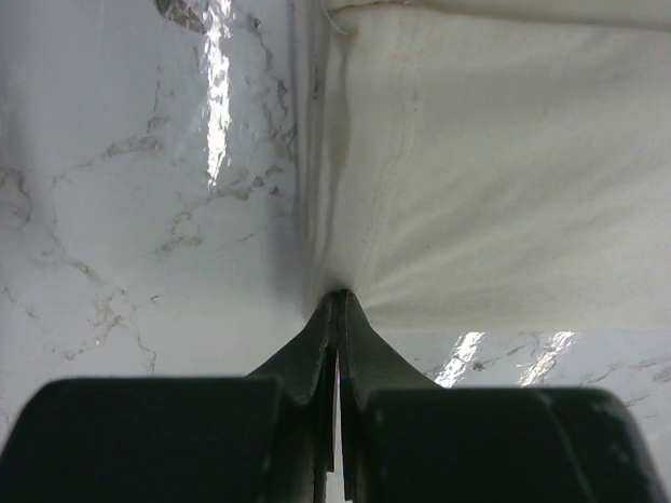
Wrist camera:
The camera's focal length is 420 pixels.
- distance camera to pixel <227, 339> (inches): 6.5
- farther one between pixel <493, 418> and pixel <224, 174>: pixel <224, 174>
- pixel <599, 160> range from camera (inches): 4.9
- pixel <172, 120> camera distance (inches): 4.5
- depth reading for pixel <300, 177> (inches): 4.9
- 3D distance between pixel <227, 339> and pixel <651, 51> (inches): 6.4
- pixel <172, 120> → pixel <300, 177> length (inches): 1.5
